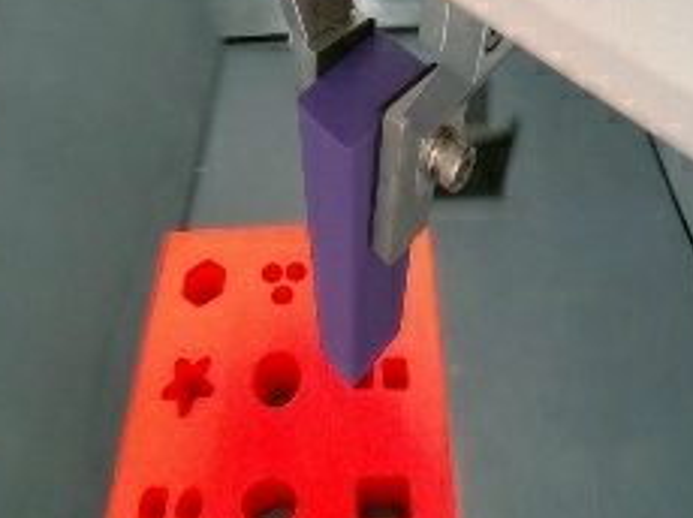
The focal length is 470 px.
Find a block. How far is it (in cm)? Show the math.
Position in the image: (254, 483)
Opposite edges: (126, 423), (446, 426)
Span in the image = √((446 - 126)² + (426 - 423)²) = 320 px
True span ≈ 22.7 cm
Distance = focal length · true span / span in the image = 470 · 22.7 / 320 = 33.3 cm
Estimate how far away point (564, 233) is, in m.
0.457
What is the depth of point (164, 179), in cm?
47.8
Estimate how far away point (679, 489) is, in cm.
34.7
